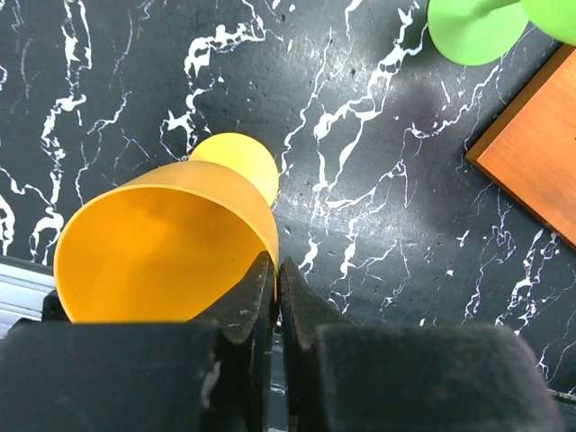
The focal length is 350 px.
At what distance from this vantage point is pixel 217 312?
0.086 metres

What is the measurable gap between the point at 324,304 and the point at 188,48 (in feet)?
0.757

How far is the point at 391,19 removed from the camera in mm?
251

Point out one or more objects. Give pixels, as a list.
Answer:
- wine glass (153, 243)

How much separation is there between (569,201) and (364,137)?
0.565ft

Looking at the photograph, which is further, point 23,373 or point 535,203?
point 535,203

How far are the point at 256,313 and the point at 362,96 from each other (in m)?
0.226

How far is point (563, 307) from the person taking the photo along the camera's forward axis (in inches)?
13.25

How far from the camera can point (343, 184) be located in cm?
29.0

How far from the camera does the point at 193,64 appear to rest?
25.7 cm

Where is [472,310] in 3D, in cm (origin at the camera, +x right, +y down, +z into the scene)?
(18.2, 8.8, 33.4)

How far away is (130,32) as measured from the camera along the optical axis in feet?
0.817

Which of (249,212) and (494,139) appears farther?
(494,139)

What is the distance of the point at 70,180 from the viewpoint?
0.927 ft

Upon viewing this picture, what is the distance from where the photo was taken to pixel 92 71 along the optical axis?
257mm

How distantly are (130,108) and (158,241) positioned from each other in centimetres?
13.7

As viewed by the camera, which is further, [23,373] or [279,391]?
[279,391]

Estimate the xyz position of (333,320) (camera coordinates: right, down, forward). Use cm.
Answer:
(1.2, 2.3, 8.1)
